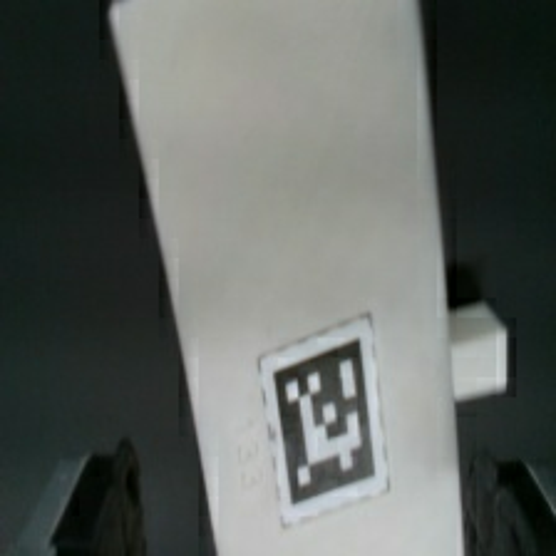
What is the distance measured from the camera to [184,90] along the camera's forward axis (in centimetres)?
7.6

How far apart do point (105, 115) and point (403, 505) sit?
223mm

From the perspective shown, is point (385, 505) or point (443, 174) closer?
point (385, 505)

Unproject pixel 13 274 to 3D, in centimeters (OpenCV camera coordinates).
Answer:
(-17.8, 0.0, 26.1)

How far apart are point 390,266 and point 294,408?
2.7 cm

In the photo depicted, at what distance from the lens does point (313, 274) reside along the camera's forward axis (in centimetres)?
8.3

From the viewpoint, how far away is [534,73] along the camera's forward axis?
9.65 inches

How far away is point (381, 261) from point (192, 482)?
0.24m

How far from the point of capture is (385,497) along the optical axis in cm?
9.2

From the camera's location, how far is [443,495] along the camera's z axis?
0.301 feet

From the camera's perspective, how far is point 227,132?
7.8cm

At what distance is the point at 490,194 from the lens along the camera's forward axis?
10.11 inches

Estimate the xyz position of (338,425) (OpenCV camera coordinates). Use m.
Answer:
(0.013, 0.019, 0.088)

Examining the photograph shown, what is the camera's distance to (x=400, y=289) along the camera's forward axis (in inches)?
3.30

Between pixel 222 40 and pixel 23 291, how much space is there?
0.819 ft

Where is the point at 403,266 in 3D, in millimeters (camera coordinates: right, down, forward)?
(26, -1, 83)

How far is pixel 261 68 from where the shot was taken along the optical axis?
3.01 inches

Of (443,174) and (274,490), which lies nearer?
(274,490)

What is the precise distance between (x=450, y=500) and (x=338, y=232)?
0.05 metres

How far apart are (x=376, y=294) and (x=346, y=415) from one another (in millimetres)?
17
